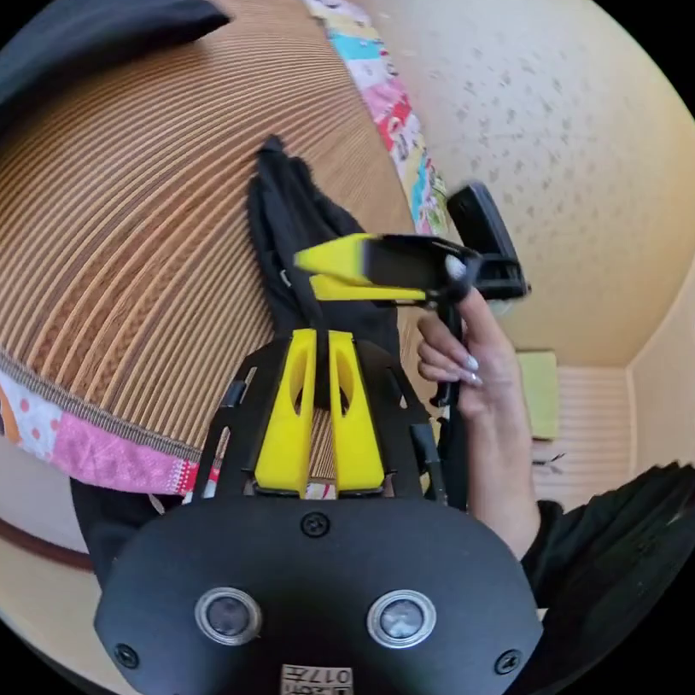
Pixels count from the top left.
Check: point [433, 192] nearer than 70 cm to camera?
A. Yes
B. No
B
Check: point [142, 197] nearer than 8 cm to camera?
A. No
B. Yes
A
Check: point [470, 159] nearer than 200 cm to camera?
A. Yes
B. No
A
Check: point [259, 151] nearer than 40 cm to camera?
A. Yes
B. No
A
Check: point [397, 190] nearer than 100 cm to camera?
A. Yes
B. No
A
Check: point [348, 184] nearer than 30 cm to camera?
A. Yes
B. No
B
